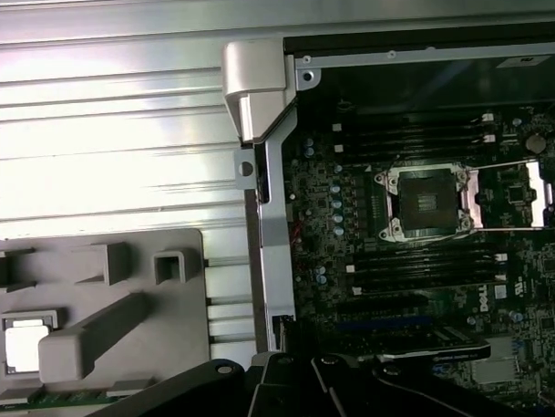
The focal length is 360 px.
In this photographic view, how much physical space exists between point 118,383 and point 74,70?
322 mm

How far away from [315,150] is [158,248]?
0.187 m

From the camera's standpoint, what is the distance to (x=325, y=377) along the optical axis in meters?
0.105

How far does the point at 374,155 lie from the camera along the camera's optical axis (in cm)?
35.7

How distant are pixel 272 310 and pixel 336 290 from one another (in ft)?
0.537

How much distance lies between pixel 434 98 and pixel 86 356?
1.120ft

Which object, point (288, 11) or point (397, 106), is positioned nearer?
point (397, 106)

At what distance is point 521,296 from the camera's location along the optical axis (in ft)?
1.177

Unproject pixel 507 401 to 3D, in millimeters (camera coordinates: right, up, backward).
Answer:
(230, -193, -357)

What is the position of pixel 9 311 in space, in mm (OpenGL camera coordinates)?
(-271, -104, -359)

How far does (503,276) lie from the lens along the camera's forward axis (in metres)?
0.340

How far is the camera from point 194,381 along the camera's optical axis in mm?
97

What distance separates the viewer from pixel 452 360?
0.947 feet

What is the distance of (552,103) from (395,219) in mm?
194

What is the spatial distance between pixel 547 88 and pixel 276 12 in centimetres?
26.5

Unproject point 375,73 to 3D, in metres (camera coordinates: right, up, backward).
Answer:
(0.062, 0.085, -0.229)

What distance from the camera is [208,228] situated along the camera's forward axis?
0.371 m

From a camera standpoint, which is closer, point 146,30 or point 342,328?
point 342,328

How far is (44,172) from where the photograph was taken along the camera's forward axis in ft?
1.215

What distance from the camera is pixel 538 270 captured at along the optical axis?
360 mm
